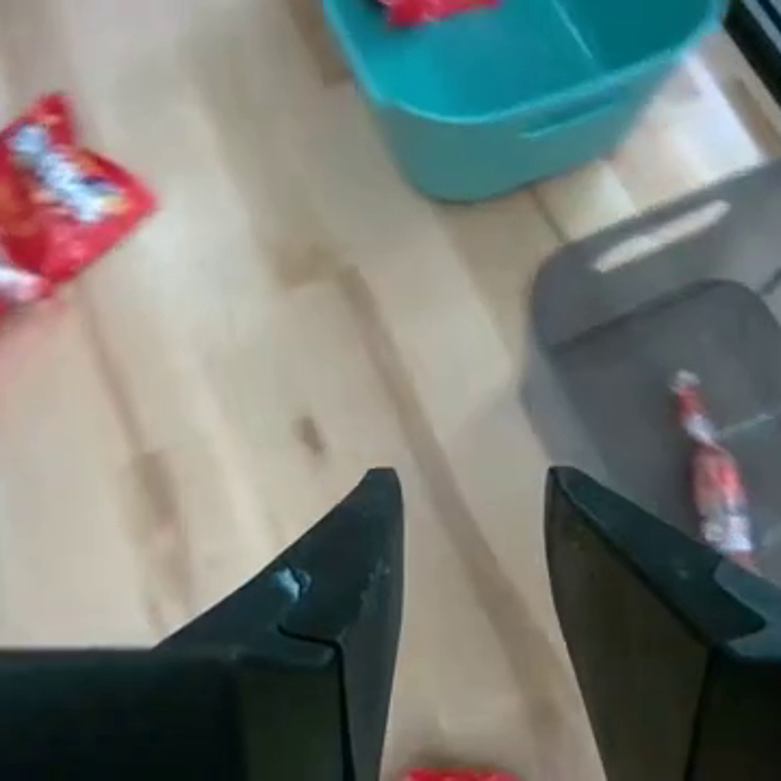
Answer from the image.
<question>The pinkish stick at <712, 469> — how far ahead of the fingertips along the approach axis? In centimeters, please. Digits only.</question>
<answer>16</answer>
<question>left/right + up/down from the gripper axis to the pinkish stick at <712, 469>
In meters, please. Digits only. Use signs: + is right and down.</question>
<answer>+0.11, +0.08</answer>
